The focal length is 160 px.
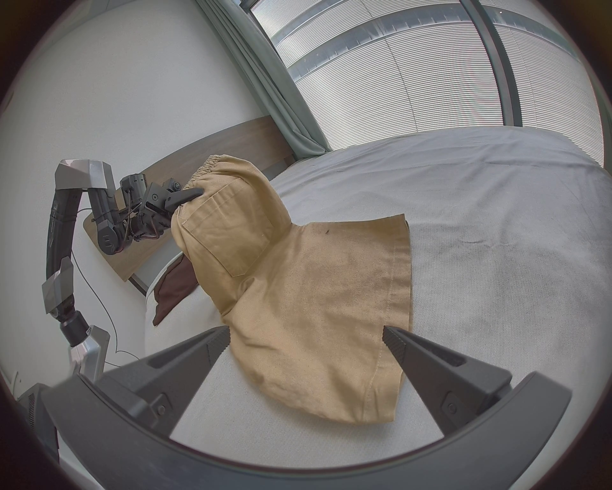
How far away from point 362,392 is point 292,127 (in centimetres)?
140.6

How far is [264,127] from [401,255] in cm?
138.6

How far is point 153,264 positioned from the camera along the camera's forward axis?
0.680 m

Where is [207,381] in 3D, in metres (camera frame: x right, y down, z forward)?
(-0.132, 0.183, 0.163)

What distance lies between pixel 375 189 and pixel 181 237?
1.308 feet

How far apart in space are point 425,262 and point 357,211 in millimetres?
181

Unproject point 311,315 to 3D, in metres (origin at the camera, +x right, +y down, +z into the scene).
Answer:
(0.008, 0.084, 0.192)

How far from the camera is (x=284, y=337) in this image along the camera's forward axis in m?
0.182

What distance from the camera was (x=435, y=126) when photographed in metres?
0.725

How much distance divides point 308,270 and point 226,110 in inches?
52.87

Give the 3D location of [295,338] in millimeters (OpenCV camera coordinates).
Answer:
(-12, 108, 176)

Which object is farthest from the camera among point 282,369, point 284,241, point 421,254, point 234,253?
point 284,241

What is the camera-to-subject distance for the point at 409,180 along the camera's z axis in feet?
1.073

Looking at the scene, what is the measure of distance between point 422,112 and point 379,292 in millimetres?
1223

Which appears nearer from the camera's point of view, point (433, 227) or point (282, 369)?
point (282, 369)

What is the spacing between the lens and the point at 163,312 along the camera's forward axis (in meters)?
0.347

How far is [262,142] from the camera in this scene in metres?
1.115

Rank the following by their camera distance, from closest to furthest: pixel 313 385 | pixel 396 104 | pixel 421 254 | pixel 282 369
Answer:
pixel 313 385 → pixel 282 369 → pixel 421 254 → pixel 396 104

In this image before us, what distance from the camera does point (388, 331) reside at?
0.082 m

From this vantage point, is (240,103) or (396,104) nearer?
(396,104)

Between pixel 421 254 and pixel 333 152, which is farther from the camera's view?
pixel 333 152

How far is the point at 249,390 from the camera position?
0.142 meters

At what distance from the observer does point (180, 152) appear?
29.11 inches
